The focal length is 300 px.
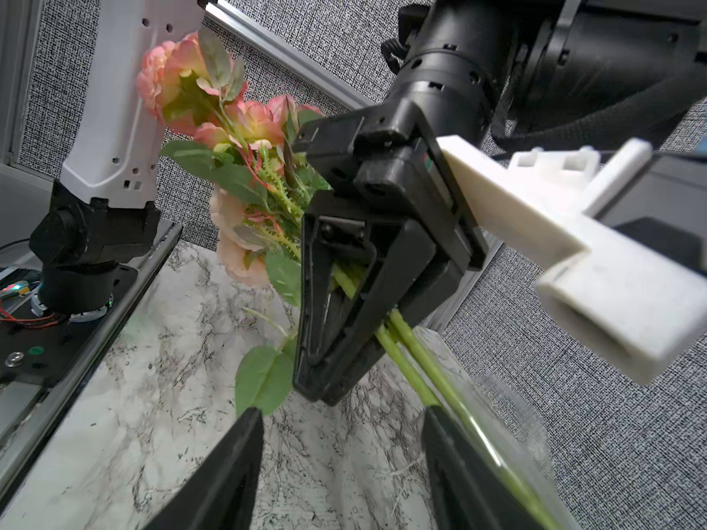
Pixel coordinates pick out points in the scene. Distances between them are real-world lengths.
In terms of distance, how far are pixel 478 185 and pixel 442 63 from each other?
0.07m

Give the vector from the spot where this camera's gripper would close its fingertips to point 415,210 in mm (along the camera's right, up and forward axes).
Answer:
(24, 67, 12)

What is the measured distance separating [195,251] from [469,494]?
0.63 meters

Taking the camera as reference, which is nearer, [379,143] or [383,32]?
[379,143]

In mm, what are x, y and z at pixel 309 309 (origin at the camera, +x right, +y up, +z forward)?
(-21, -19, 140)

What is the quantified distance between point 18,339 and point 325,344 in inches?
13.45

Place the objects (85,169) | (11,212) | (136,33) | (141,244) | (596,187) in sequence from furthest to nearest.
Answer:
1. (11,212)
2. (141,244)
3. (85,169)
4. (136,33)
5. (596,187)

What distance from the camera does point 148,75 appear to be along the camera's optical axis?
21.7cm

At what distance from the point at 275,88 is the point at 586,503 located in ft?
2.92

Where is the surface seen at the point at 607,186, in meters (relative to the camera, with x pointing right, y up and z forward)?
(0.071, 0.020, 0.083)

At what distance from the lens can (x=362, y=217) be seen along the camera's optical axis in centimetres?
12.5

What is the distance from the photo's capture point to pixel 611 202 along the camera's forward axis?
3.28 inches

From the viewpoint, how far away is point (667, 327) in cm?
6.6

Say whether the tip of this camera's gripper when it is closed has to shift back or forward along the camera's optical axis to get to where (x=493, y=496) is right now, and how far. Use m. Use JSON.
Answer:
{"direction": "back", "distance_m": 0.034}

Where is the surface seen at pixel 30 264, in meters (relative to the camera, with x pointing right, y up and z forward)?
(-0.399, 0.001, 0.355)

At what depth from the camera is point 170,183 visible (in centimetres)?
59.9

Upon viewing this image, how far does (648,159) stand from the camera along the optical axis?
0.08m

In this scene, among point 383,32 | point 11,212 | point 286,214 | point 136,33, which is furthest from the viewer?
point 383,32

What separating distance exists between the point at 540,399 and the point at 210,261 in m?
0.73

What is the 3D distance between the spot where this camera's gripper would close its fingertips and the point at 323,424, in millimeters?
338

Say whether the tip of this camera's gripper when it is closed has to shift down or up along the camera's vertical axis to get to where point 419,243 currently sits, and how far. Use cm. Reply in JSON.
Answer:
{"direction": "up", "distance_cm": 5.6}

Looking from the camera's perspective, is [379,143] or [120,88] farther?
[120,88]

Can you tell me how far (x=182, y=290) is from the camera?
0.47 metres

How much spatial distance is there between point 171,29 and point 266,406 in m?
0.29

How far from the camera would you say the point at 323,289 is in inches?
5.69

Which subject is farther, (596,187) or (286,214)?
(286,214)

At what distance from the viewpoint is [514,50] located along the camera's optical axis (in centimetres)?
16.0
